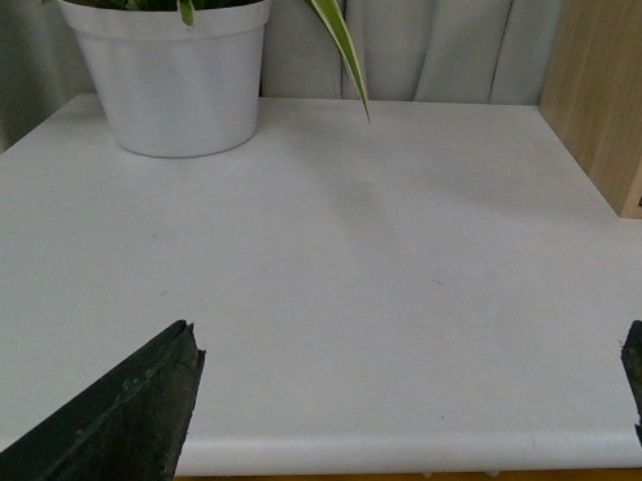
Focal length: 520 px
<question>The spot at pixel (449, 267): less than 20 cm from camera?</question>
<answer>no</answer>
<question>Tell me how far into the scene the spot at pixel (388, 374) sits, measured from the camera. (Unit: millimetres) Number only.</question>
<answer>279</answer>
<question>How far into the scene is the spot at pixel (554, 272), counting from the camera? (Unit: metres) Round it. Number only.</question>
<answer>0.36</answer>
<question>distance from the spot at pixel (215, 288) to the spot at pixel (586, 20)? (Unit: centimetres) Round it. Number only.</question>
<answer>44</answer>
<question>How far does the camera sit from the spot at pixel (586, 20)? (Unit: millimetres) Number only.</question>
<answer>492</answer>
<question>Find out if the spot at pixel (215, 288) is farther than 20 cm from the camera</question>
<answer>yes</answer>
